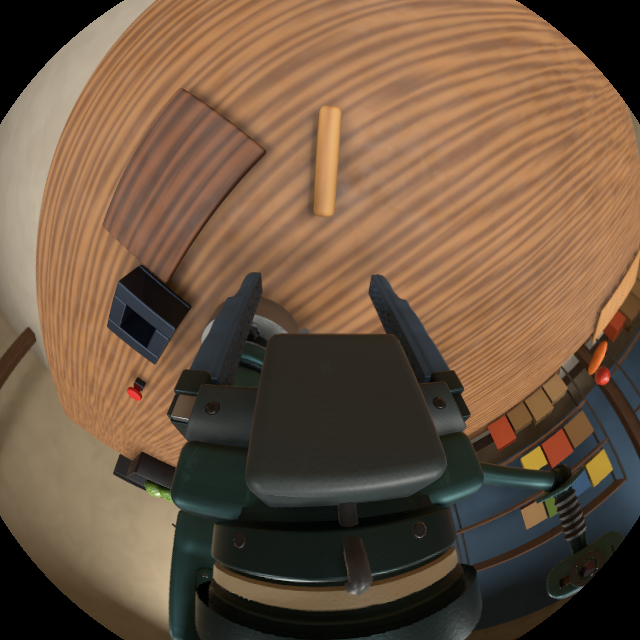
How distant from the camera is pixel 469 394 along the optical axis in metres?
0.50

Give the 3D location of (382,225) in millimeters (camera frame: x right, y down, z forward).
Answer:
(77, -117, 255)

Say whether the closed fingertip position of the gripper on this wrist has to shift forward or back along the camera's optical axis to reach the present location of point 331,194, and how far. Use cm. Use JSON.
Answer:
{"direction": "forward", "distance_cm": 4.6}

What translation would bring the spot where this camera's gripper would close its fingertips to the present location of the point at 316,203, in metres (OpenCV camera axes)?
(-0.001, -0.096, 0.052)

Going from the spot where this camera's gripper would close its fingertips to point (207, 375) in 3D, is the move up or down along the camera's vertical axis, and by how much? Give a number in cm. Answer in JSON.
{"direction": "down", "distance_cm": 4.9}

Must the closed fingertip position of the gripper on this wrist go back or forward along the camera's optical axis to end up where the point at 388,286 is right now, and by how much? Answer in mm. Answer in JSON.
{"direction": "back", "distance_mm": 19}

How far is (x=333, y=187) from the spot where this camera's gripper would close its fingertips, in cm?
12.0

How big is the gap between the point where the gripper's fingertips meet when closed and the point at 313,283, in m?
0.13

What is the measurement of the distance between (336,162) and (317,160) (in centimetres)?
2.0

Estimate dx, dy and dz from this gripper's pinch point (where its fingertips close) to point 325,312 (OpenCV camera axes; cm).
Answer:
(1.1, 1.7, 16.0)

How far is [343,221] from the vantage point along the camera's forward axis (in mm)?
252

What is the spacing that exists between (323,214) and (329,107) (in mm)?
122

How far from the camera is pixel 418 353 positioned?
0.09 m

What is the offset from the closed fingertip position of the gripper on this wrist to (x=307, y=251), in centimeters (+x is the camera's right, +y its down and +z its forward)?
(-1.3, -5.7, 10.6)

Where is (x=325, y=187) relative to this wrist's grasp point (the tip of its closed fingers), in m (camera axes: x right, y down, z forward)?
(0.008, -0.110, 0.041)

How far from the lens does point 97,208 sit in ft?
0.64

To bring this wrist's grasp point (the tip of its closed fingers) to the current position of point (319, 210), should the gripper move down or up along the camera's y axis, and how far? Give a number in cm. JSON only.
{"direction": "up", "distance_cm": 8.9}

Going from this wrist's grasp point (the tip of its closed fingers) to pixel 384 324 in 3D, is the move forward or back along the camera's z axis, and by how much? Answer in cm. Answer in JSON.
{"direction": "back", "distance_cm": 3.3}

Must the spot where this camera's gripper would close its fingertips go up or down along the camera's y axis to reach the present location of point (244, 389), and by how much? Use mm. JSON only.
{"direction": "down", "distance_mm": 49}
